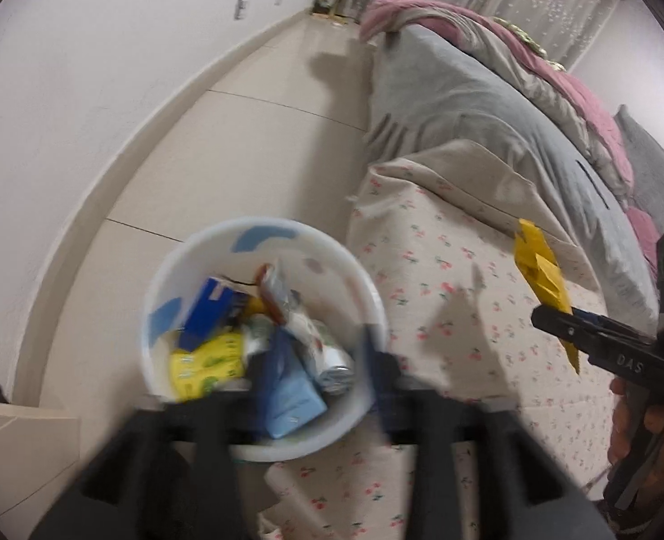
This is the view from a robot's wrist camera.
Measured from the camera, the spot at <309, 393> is 181 mm away.
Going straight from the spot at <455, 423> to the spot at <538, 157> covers 325 mm.
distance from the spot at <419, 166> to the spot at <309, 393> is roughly 248 mm
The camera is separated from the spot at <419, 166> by 278 mm.
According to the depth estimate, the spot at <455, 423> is 64 mm from the camera.
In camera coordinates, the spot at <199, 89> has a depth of 666 mm.
